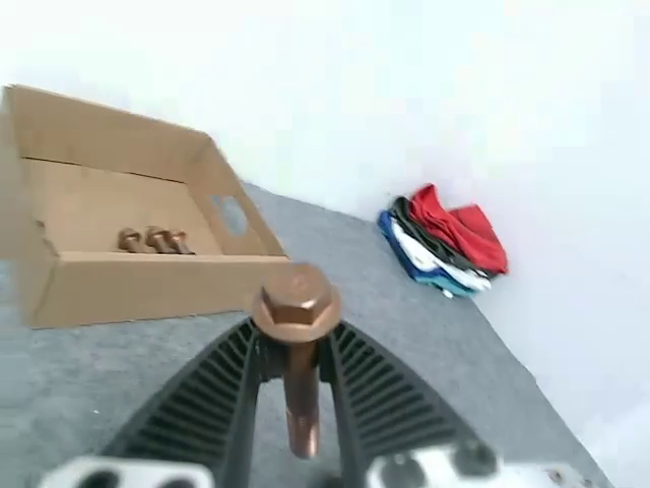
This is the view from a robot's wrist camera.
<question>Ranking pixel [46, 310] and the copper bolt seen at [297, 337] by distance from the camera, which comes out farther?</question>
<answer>pixel [46, 310]</answer>
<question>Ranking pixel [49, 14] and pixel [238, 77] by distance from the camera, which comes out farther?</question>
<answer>pixel [238, 77]</answer>
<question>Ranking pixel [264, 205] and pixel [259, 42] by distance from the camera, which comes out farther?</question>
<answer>pixel [264, 205]</answer>
